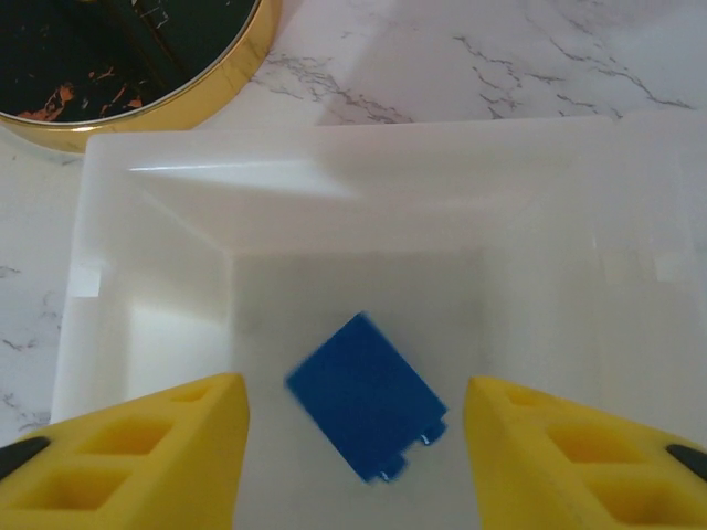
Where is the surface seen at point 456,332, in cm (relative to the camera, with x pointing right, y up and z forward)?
(3.9, -2.6, 16.1)

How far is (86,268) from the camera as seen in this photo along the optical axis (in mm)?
93

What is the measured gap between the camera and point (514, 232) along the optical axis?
0.526 ft

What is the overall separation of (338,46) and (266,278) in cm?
11.0

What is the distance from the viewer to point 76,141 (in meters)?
0.176

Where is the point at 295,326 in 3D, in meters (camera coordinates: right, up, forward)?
(-0.021, -0.024, 0.163)

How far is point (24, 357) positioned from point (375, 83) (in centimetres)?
18.1

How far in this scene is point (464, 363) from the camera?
15.8 centimetres

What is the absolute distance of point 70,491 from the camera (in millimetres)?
60

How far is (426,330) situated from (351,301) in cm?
3.0

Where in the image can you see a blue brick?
(367, 411)

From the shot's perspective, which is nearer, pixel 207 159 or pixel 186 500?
pixel 186 500

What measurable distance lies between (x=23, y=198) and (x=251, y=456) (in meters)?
0.145

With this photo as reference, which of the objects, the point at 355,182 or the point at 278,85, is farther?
the point at 278,85

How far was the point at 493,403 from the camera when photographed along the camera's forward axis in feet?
0.253

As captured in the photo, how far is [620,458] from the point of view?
0.064 metres

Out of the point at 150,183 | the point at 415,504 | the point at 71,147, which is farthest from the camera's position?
the point at 71,147

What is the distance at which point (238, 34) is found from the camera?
0.173 metres
